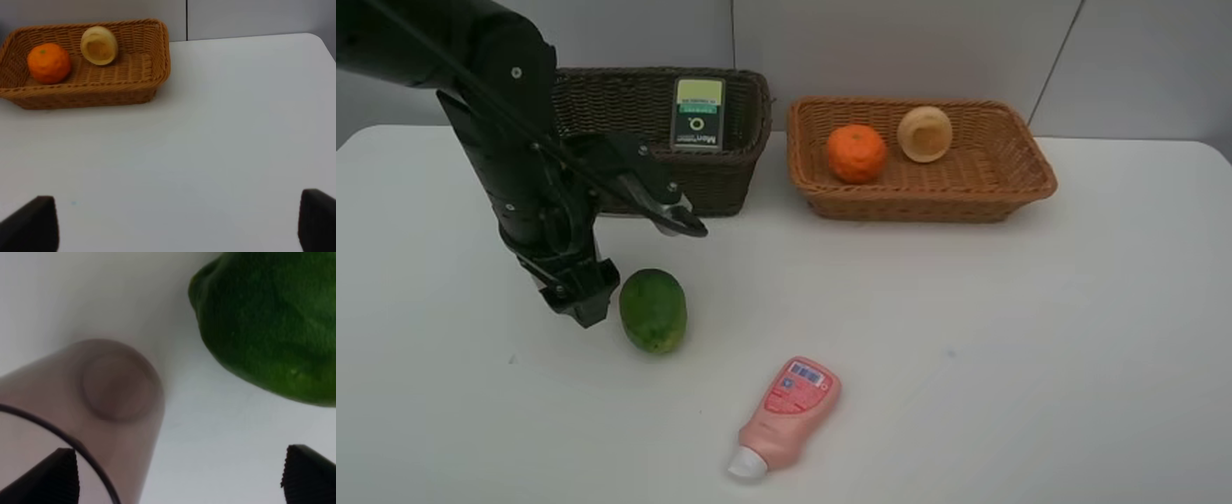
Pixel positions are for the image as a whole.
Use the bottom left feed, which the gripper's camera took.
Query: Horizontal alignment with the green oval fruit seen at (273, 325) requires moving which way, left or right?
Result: right
